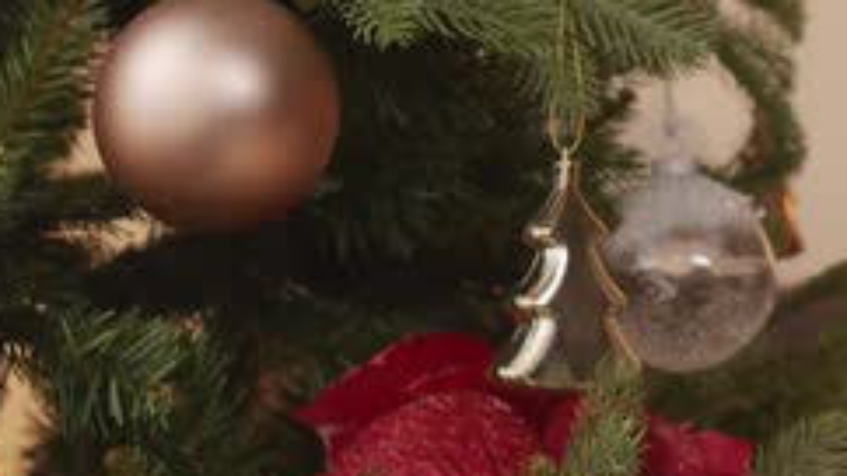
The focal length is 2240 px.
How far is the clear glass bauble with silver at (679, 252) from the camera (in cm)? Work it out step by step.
Edges: (686, 159), (686, 373)
Physical size ≈ 8.9 cm
Size in pixels = 373 - 159 = 214 px
Depth = focal length * physical size / size in pixels = 2240 * 8.9 / 214 = 93.2 cm
